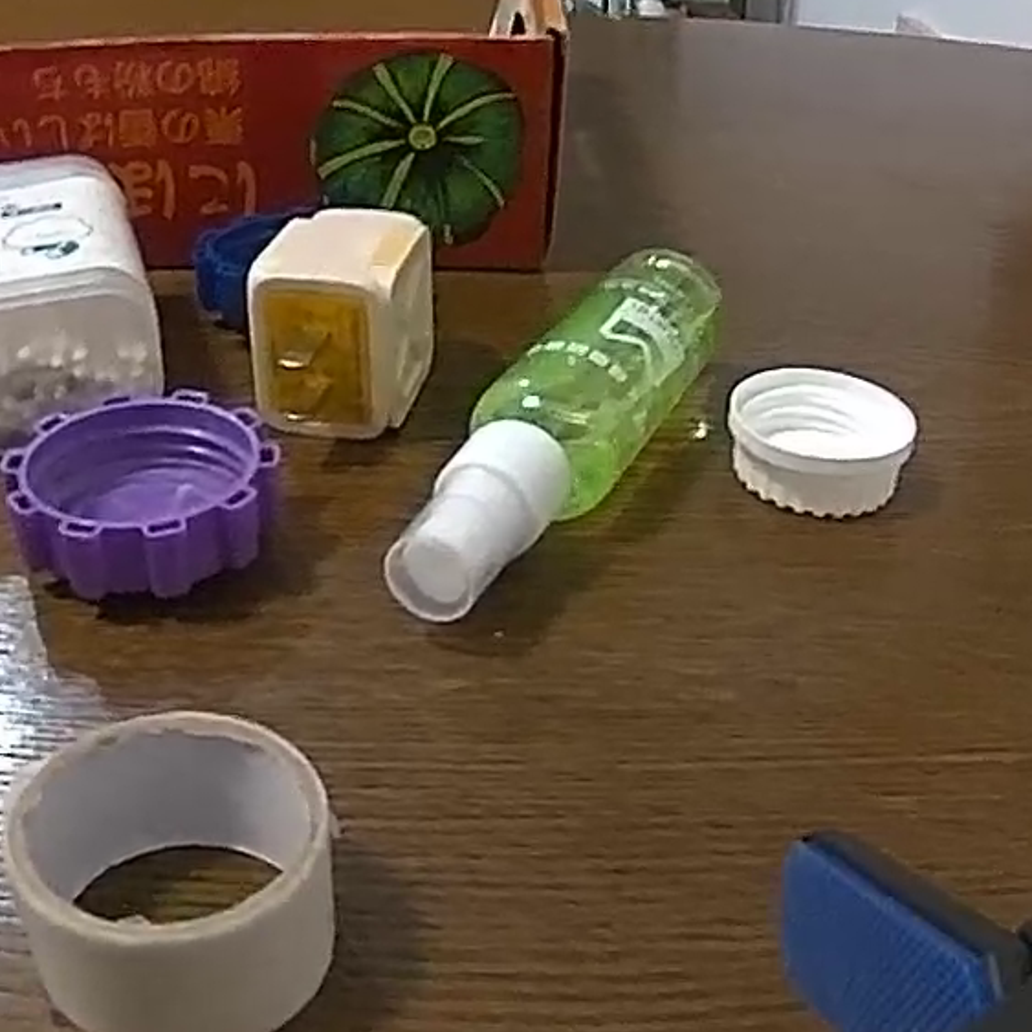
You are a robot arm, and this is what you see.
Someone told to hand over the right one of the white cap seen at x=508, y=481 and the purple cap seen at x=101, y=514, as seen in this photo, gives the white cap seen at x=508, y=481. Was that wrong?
no
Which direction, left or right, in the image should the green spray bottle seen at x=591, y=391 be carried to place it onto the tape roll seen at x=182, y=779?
left
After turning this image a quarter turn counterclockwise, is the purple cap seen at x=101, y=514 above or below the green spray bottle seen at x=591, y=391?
below
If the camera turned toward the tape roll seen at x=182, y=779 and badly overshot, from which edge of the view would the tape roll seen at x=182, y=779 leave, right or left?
right
